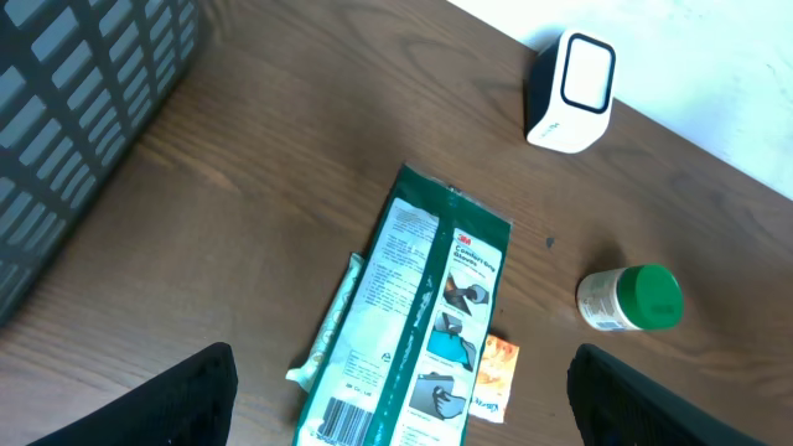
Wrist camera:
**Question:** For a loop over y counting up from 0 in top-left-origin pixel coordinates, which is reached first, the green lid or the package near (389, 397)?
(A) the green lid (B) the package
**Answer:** A

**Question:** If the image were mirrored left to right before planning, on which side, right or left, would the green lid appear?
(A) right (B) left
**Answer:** B

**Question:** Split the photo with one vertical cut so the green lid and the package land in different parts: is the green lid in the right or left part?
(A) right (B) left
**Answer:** A

